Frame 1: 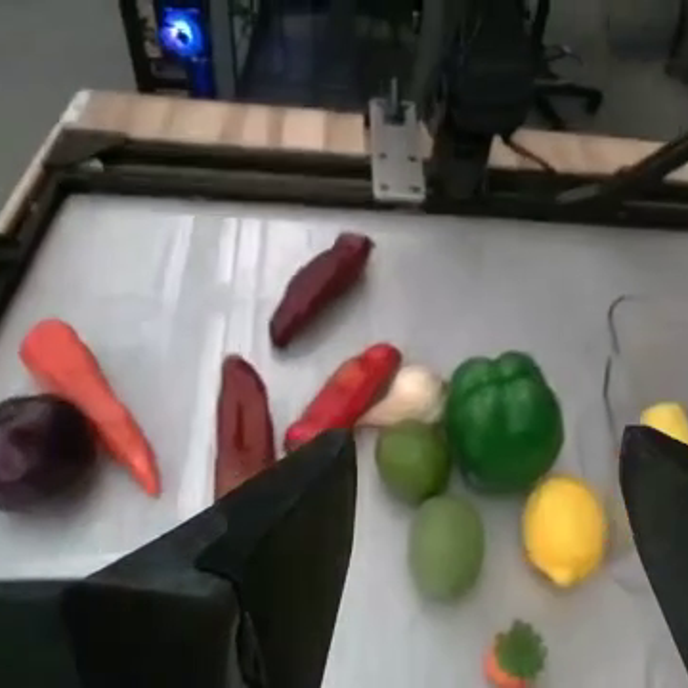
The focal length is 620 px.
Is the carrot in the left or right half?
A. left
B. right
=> A
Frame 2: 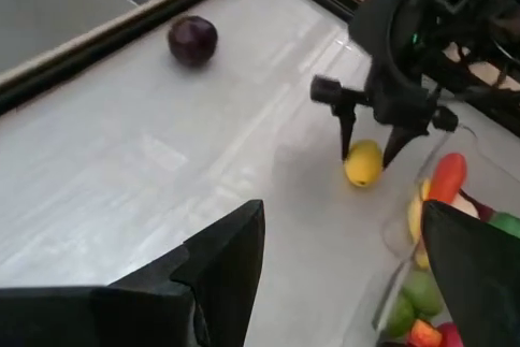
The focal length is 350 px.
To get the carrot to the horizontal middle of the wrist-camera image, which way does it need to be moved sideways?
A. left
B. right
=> A
